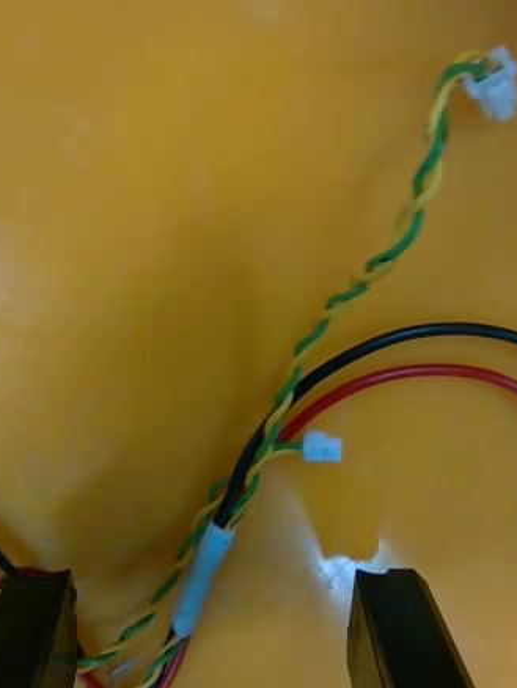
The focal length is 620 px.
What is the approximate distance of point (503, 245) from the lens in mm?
94

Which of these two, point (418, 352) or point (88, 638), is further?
point (88, 638)

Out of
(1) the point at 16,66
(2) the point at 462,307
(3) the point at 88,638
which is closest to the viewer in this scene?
(1) the point at 16,66

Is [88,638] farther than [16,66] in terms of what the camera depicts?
Yes

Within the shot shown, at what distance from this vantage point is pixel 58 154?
8.2 cm

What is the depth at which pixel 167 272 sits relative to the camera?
9.1cm

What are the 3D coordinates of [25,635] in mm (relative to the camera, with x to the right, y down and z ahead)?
(-33, 41, 89)

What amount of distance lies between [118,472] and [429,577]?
61 millimetres

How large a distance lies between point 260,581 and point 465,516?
0.039m

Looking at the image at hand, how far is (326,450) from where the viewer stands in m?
0.106

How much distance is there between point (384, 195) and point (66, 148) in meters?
0.045

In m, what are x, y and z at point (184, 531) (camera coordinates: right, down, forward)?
(-0.013, 0.033, 0.113)

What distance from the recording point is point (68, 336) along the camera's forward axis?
9.4cm

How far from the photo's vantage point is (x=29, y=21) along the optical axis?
0.074 m

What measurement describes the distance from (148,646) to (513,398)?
0.270ft

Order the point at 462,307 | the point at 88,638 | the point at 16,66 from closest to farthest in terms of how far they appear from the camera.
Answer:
the point at 16,66 < the point at 462,307 < the point at 88,638

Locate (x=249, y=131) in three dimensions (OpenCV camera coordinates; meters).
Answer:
(-0.001, -0.029, 0.083)

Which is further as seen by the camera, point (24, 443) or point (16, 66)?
point (24, 443)

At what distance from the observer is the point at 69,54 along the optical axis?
7.7 cm

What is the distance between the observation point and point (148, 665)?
0.413ft

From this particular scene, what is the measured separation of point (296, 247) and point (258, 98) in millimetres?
22

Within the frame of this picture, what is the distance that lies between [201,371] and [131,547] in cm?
3.8

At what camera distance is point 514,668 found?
0.439ft
